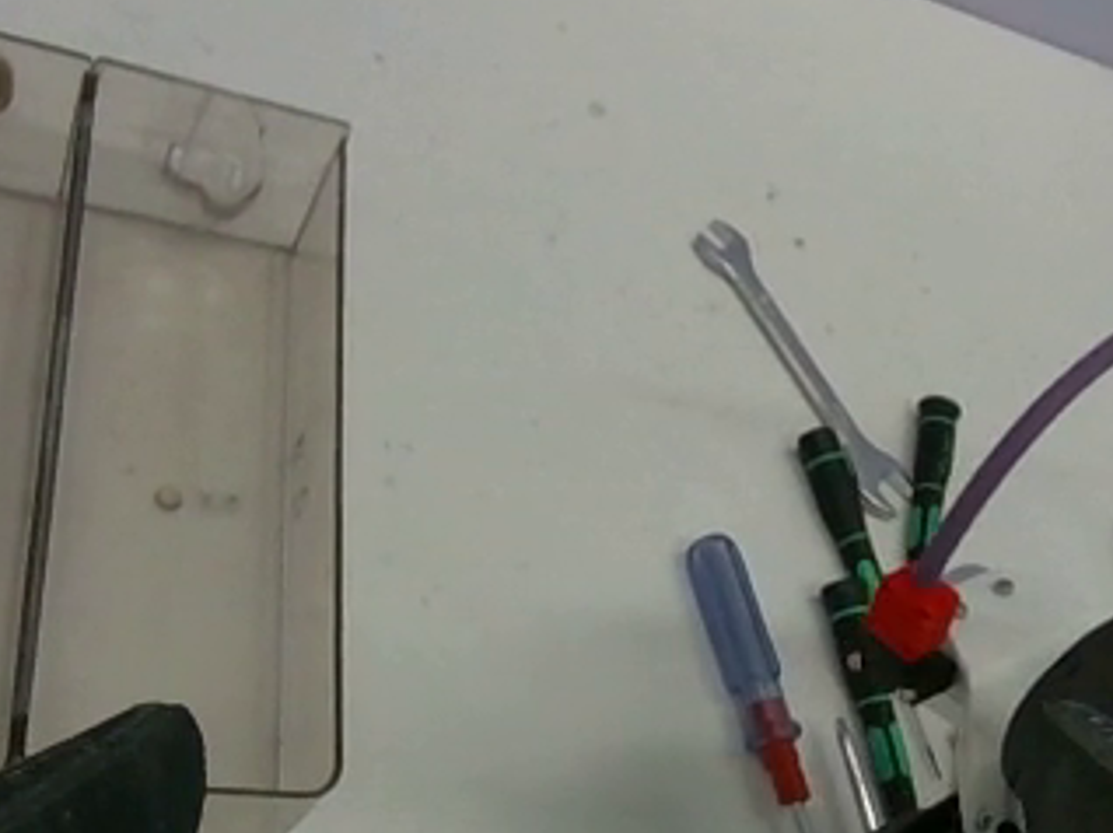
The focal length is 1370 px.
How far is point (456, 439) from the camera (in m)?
0.483
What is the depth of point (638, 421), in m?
0.525
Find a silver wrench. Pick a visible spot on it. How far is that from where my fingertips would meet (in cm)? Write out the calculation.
Where the fingertips would meet: pixel (606, 730), depth ~ 14.9 cm
Silver wrench: pixel (726, 246), depth ~ 58.7 cm
Forward = object depth - fingertip depth = 58.7 - 14.9 = 43.8 cm
Right of the fingertips ~ 3.4 cm
Down from the fingertips ~ -15.9 cm
Distance = sqrt(forward**2 + right**2 + down**2) = sqrt(43.8**2 + 3.4**2 + (-15.9)**2) = 46.7 cm
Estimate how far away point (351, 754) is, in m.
0.418
